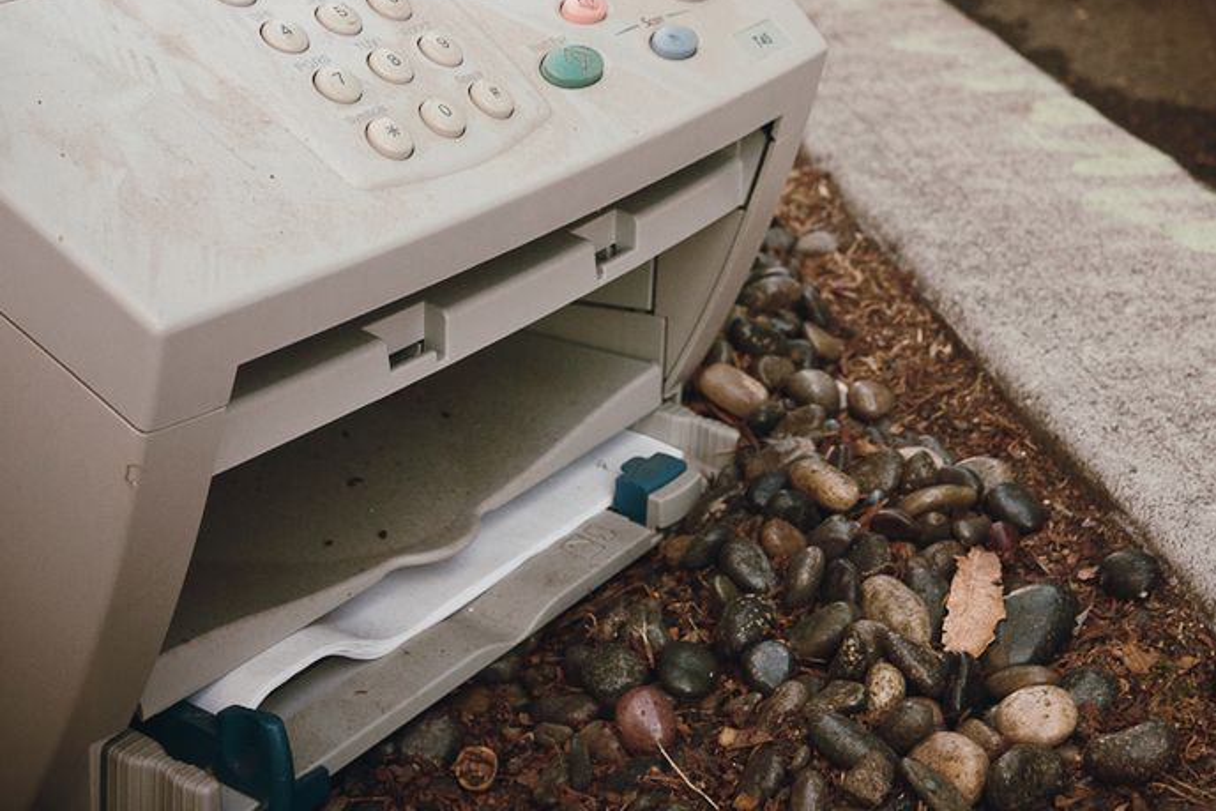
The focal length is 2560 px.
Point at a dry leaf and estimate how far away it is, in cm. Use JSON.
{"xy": [974, 603], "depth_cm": 99.8}
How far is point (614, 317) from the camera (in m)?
1.075
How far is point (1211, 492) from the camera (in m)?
1.015
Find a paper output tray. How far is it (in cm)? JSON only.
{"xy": [386, 495], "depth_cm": 97.8}
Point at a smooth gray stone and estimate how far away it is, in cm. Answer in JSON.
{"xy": [1033, 628], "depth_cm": 97.5}
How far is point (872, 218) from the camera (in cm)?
123.1
